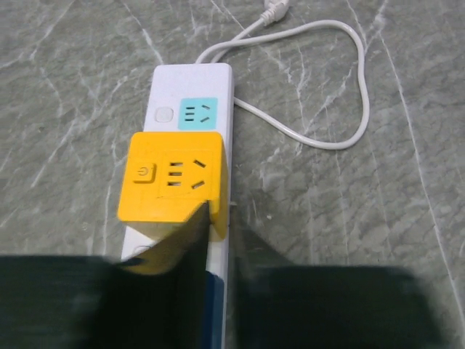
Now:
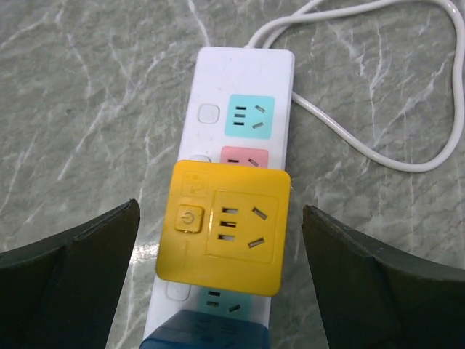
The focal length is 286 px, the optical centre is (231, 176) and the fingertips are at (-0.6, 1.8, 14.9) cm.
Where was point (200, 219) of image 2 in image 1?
[152, 171]
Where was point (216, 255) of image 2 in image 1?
[167, 197]
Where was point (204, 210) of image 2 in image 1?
[156, 165]
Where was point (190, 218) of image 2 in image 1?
[145, 171]
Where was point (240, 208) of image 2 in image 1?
[184, 161]
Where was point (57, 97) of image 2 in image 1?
[30, 119]
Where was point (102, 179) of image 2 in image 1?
[73, 182]
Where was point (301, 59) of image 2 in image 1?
[241, 74]
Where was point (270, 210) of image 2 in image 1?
[207, 160]
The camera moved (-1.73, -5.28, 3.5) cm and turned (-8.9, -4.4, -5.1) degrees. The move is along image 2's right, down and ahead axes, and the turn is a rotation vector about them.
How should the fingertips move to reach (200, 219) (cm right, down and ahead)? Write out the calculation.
In image 1: (152, 171)
Lens distortion: small
Corrected for the turn = (152, 171) rotated by (8.9, 4.4, 5.1) degrees = (177, 121)
Shift in y = 121 − 219 = -98 px
Pixels from centre = 121 − 176 = -55 px
Depth = (focal length × move down − pixels from centre × move ahead) / shift = (286 × (-5.28) − (-55) × 3.5) / (-98) = (-1510.08 − (-192.5)) / (-98) = -1317.58 / (-98) = 13.4 cm
Right of the camera = (x − centre x) × depth / focal length = (200 − 231) × 13.4 / 286 = -1.5 cm
Down from the camera = (y − centre y) × depth / focal length = (219 − 176) × 13.4 / 286 = 2.0 cm
From the fingertips = (right, down, depth) − fingertips = (-1.5, 2.0, 13.4) − (-0.6, 1.8, 14.9) = (-0.9, 0.2, -1.5) cm
Would closing now pinch that exact spot? yes
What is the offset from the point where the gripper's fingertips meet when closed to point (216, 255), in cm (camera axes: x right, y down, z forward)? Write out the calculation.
In image 1: (167, 197)
Lens distortion: small
Corrected for the turn = (167, 197) rotated by (8.9, 4.4, 5.1) degrees = (190, 148)
Shift in y = 148 − 255 = -107 px
Pixels from centre = 148 − 176 = -28 px
Depth = (focal length × move down − pixels from centre × move ahead) / shift = (286 × (-5.28) − (-28) × 3.5) / (-107) = (-1510.08 − (-98)) / (-107) = -1412.08 / (-107) = 13.2 cm
Right of the camera = (x − centre x) × depth / focal length = (216 − 231) × 13.2 / 286 = -0.7 cm
Down from the camera = (y − centre y) × depth / focal length = (255 − 176) × 13.2 / 286 = 3.6 cm
From the fingertips = (right, down, depth) − fingertips = (-0.7, 3.6, 13.2) − (-0.6, 1.8, 14.9) = (-0.1, 1.8, -1.7) cm
Would closing now pinch that exact spot? maybe
